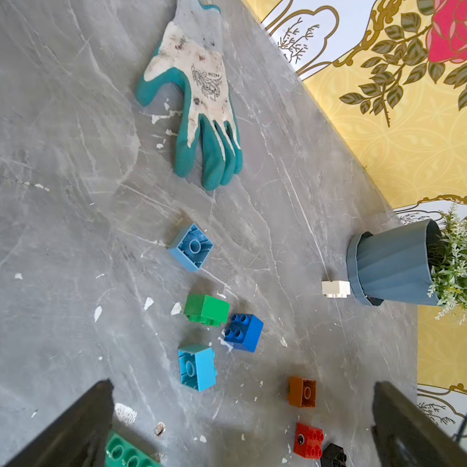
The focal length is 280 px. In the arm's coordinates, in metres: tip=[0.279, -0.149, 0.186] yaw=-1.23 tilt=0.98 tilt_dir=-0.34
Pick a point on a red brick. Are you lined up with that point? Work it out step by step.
Red brick: at (308, 439)
Going straight down, the gripper lands at: (86, 347)
Offset right in the picture ≈ 0.261 m
Offset up in the picture ≈ -0.121 m
Picture right, in the arm's axes = (cos(yaw), sin(yaw)) = (cos(-1.23), sin(-1.23)) = (0.334, -0.942)
Picture up, in the arm's axes = (-sin(yaw), cos(yaw)) = (0.942, 0.334)
Move = offset right * picture right + offset up * picture up = 0.261 * (0.334, -0.942) + (-0.121) * (0.942, 0.334) = (-0.027, -0.286) m
Goal = tip + move = (0.279, -0.149) + (-0.027, -0.286) = (0.252, -0.435) m
Distance to move = sqrt((-0.027)^2 + (-0.286)^2) = 0.287 m
Lined up (within 0.02 m)? 0.287 >= 0.02, so no
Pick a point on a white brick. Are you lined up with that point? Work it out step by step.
White brick: at (336, 288)
Going straight down, the gripper lands at: (86, 347)
Offset right in the picture ≈ 0.338 m
Offset up in the picture ≈ 0.056 m
Picture right, in the arm's axes = (cos(yaw), sin(yaw)) = (cos(-1.23), sin(-1.23)) = (0.334, -0.942)
Picture up, in the arm's axes = (-sin(yaw), cos(yaw)) = (0.942, 0.334)
Move = offset right * picture right + offset up * picture up = 0.338 * (0.334, -0.942) + 0.056 * (0.942, 0.334) = (0.166, -0.300) m
Goal = tip + move = (0.279, -0.149) + (0.166, -0.300) = (0.445, -0.449) m
Distance to move = sqrt(0.166^2 + (-0.300)^2) = 0.343 m
Lined up (within 0.02 m)? 0.343 >= 0.02, so no
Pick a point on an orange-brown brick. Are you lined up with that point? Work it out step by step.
Orange-brown brick: at (302, 391)
Going straight down, the gripper lands at: (86, 347)
Offset right in the picture ≈ 0.251 m
Offset up in the picture ≈ -0.068 m
Picture right, in the arm's axes = (cos(yaw), sin(yaw)) = (cos(-1.23), sin(-1.23)) = (0.334, -0.942)
Picture up, in the arm's axes = (-sin(yaw), cos(yaw)) = (0.942, 0.334)
Move = offset right * picture right + offset up * picture up = 0.251 * (0.334, -0.942) + (-0.068) * (0.942, 0.334) = (0.020, -0.259) m
Goal = tip + move = (0.279, -0.149) + (0.020, -0.259) = (0.299, -0.408) m
Distance to move = sqrt(0.020^2 + (-0.259)^2) = 0.260 m
Lined up (within 0.02 m)? 0.260 >= 0.02, so no
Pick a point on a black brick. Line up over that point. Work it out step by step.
Black brick: at (333, 463)
Going straight down, the gripper lands at: (86, 347)
Offset right in the picture ≈ 0.317 m
Offset up in the picture ≈ -0.162 m
Picture right, in the arm's axes = (cos(yaw), sin(yaw)) = (cos(-1.23), sin(-1.23)) = (0.334, -0.942)
Picture up, in the arm's axes = (-sin(yaw), cos(yaw)) = (0.942, 0.334)
Move = offset right * picture right + offset up * picture up = 0.317 * (0.334, -0.942) + (-0.162) * (0.942, 0.334) = (-0.047, -0.353) m
Goal = tip + move = (0.279, -0.149) + (-0.047, -0.353) = (0.232, -0.502) m
Distance to move = sqrt((-0.047)^2 + (-0.353)^2) = 0.356 m
Lined up to begin with (within 0.02 m)? 0.356 >= 0.02, so no
